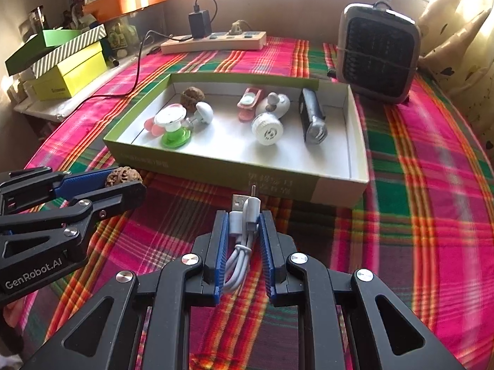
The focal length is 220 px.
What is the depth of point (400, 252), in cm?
12.4
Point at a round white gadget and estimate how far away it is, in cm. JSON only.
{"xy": [267, 126], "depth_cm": 19.4}
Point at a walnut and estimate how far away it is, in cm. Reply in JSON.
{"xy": [120, 175], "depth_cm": 13.6}
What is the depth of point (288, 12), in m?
0.476
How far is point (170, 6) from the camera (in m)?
0.550
